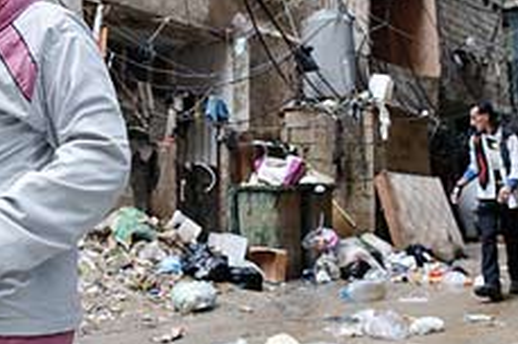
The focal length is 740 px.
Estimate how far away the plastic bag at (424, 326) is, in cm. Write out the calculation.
Endpoints: (408, 325), (445, 325)
Actual size ≈ 23.2 cm
Size in pixels = 445 - 408 = 37 px
Depth = focal length * actual size / size in pixels = 740 * 23.2 / 37 = 464.0 cm
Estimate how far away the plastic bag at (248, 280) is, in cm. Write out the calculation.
Endpoints: (228, 278), (263, 278)
Actual size ≈ 30.0 cm
Size in pixels = 263 - 228 = 35 px
Depth = focal length * actual size / size in pixels = 740 * 30.0 / 35 = 634.3 cm
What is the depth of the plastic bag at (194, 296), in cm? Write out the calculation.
Endpoints: (170, 296), (218, 296)
Actual size ≈ 35.1 cm
Size in pixels = 218 - 170 = 48 px
Depth = focal length * actual size / size in pixels = 740 * 35.1 / 48 = 541.1 cm
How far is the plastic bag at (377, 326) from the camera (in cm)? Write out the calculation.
Endpoints: (356, 323), (407, 327)
Actual size ≈ 31.8 cm
Size in pixels = sqrt((407 - 356)^2 + (327 - 323)^2) = 51 px
Depth = focal length * actual size / size in pixels = 740 * 31.8 / 51 = 461.4 cm
